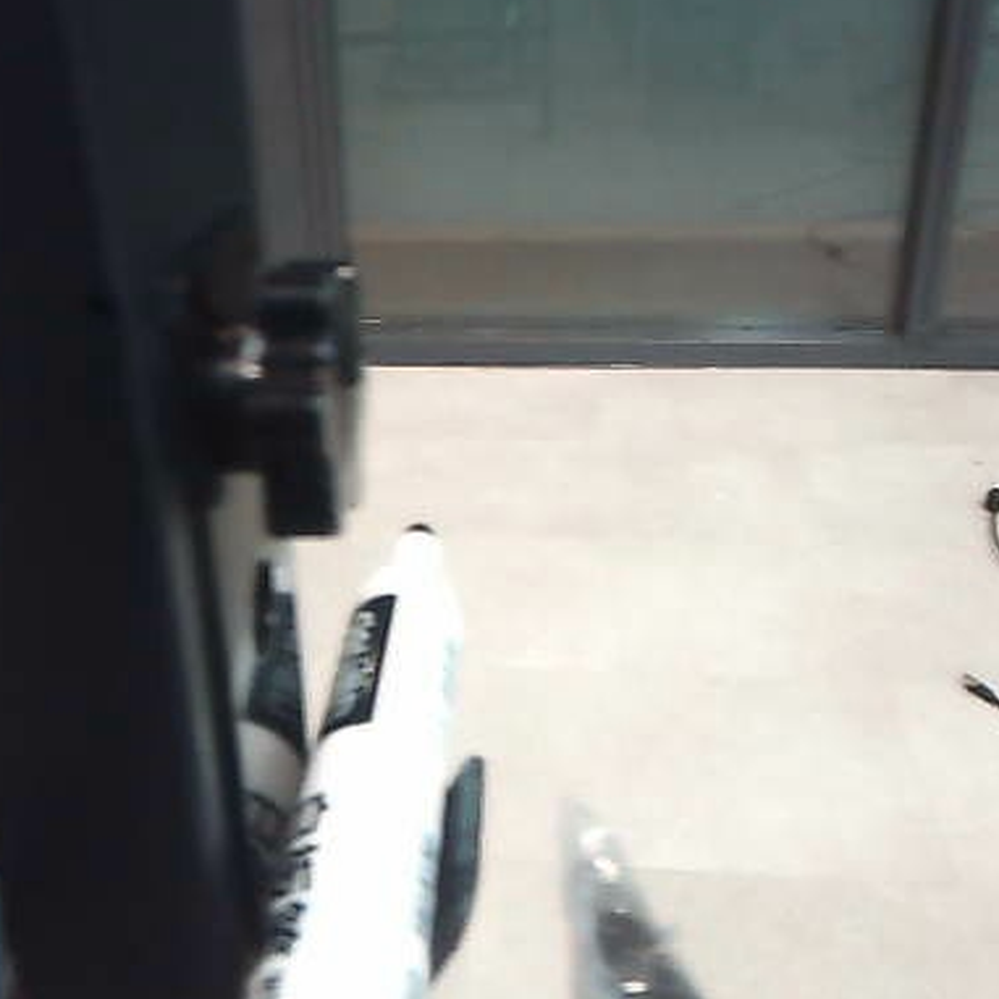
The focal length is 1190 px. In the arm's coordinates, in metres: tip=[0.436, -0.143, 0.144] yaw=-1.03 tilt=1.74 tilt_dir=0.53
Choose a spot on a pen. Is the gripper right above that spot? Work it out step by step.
Pen: pixel (360, 837)
Spot straight below the gripper: (289, 953)
Gap right in the picture ≈ 0.005 m
Gap up in the picture ≈ 0.013 m
Picture right, in the arm's axes = (cos(yaw), sin(yaw)) = (cos(-1.03), sin(-1.03)) = (0.515, -0.857)
Picture up, in the arm's axes = (-sin(yaw), cos(yaw)) = (0.857, 0.515)
Move = gap right · picture right + gap up · picture up = 0.005 · (0.515, -0.857) + 0.013 · (0.857, 0.515) = (0.014, 0.002) m
Target = tip + move = (0.436, -0.143) + (0.014, 0.002) = (0.450, -0.141) m
Length of the move = √(0.014² + 0.002²) = 0.014 m
Lined up (within 0.02 m)? 0.014 < 0.02, so yes
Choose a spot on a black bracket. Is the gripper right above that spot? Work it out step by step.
Black bracket: pixel (292, 381)
Spot straight below the gripper: (289, 953)
Gap right in the picture ≈ 0.003 m
Gap up in the picture ≈ 0.007 m
Picture right, in the arm's axes = (cos(yaw), sin(yaw)) = (cos(-1.03), sin(-1.03)) = (0.515, -0.857)
Picture up, in the arm's axes = (-sin(yaw), cos(yaw)) = (0.857, 0.515)
Move = gap right · picture right + gap up · picture up = 0.003 · (0.515, -0.857) + 0.007 · (0.857, 0.515) = (0.008, 0.001) m
Target = tip + move = (0.436, -0.143) + (0.008, 0.001) = (0.444, -0.142) m
Length of the move = √(0.008² + 0.001²) = 0.008 m
Lined up (within 0.02 m)? 0.008 < 0.02, so yes
